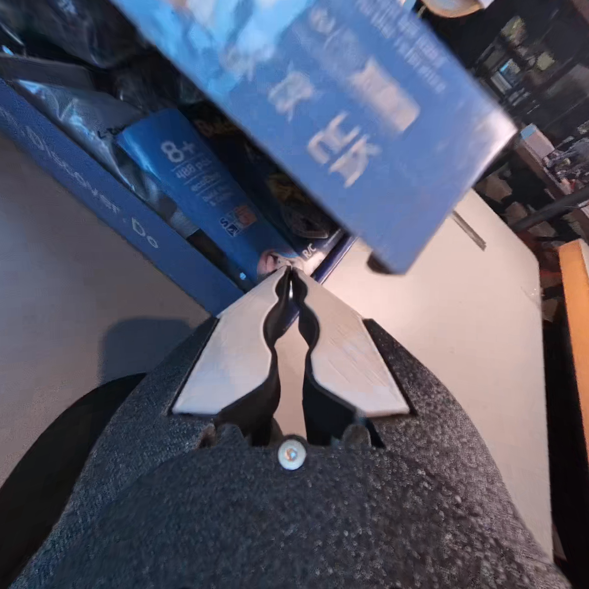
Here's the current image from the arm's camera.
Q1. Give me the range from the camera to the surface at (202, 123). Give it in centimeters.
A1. 15

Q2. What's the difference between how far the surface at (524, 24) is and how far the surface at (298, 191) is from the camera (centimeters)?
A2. 91

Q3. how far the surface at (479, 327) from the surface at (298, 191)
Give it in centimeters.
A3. 30

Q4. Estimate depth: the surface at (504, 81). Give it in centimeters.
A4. 294

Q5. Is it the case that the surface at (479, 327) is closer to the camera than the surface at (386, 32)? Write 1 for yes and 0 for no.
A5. 0

